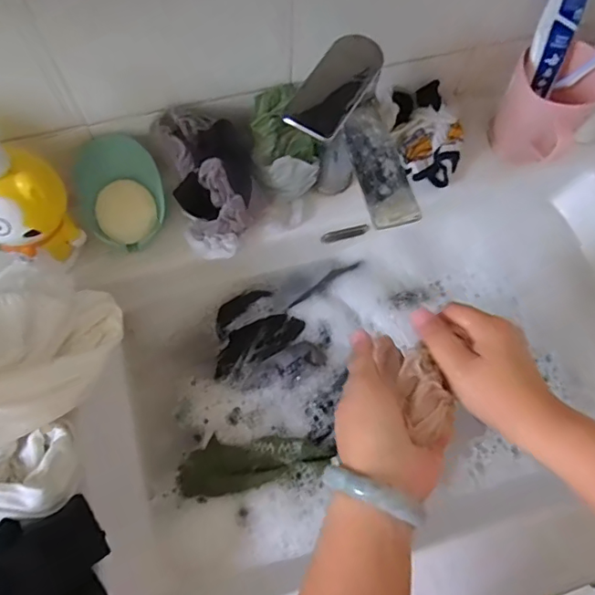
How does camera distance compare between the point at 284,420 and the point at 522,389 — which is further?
the point at 284,420

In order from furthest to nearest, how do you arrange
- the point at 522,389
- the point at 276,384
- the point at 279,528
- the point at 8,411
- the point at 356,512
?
the point at 276,384
the point at 279,528
the point at 8,411
the point at 522,389
the point at 356,512

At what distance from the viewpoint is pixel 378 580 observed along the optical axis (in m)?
0.294

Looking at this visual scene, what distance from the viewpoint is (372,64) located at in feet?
1.350

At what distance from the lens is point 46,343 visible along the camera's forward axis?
1.391 ft

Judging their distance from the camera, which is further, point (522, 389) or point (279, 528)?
point (279, 528)

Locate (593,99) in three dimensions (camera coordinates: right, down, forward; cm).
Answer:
(30.7, -20.6, 53.5)

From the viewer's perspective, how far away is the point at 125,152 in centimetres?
49.9

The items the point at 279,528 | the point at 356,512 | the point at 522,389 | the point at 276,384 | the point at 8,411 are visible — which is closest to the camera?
the point at 356,512

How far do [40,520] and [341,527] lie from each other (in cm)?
24.4

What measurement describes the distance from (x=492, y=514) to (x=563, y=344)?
0.203 meters

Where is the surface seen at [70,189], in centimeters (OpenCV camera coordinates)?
(-21.7, -10.4, 49.4)

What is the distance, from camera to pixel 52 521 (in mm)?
398

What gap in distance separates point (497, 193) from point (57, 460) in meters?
0.550

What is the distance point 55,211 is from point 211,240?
0.147 m

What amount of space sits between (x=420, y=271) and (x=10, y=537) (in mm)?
471

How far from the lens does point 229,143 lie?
1.569 feet

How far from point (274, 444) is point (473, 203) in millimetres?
364

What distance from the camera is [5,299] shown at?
1.316 ft

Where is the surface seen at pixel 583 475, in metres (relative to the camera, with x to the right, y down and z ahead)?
(0.180, 0.112, 0.325)

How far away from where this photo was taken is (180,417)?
530 millimetres

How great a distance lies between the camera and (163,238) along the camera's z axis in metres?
0.611

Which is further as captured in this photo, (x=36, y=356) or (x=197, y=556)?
(x=197, y=556)
